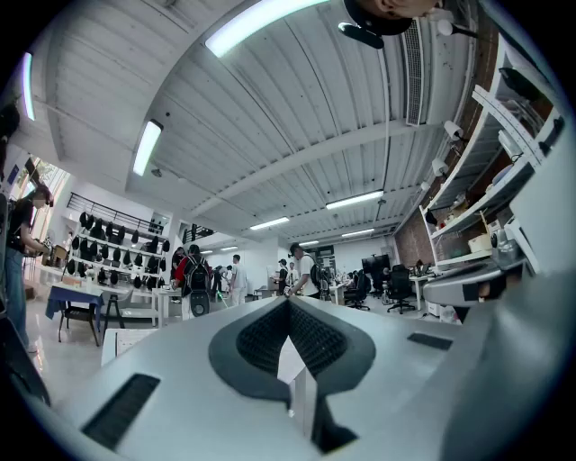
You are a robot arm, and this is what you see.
the spot at (405, 205) observed depth:
3.6 m
estimated 3D distance, the spot at (328, 250) to the spot at (254, 212):
3.6 m
3D distance between the spot at (298, 168) and the spot at (338, 221):
3.0 m
camera range to the spot at (254, 212):
3.8 m
